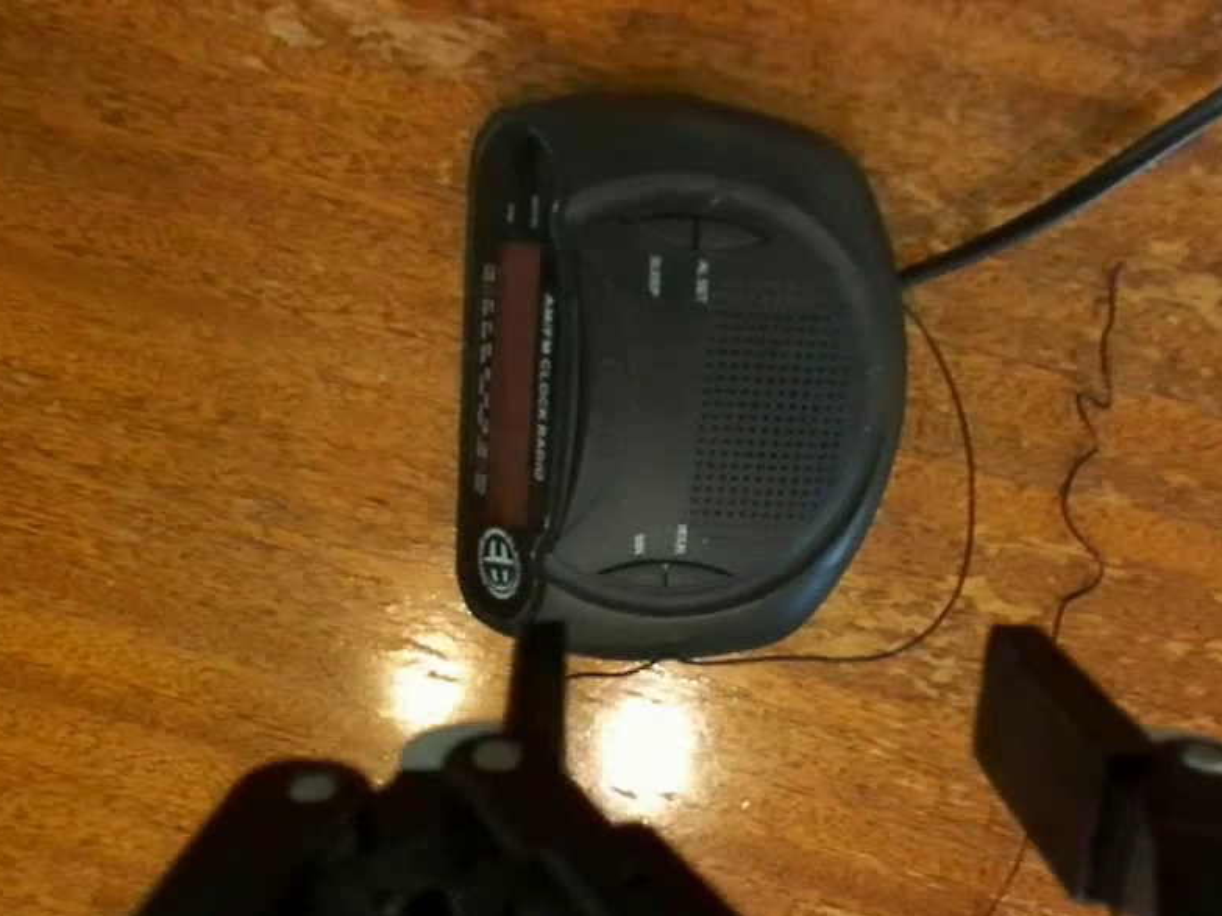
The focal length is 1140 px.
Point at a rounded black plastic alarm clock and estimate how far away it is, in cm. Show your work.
Location: (648, 390)
Endpoints: (676, 658), (692, 100)
Size in the image = sqrt((692 - 676)^2 + (658 - 100)^2) = 558 px
Actual size: about 13.5 cm
Distance = focal length * actual size / size in the image = 1140 * 13.5 / 558 = 27.6 cm
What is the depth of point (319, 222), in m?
0.302
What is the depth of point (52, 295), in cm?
30.9
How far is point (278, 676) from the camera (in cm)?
34.2
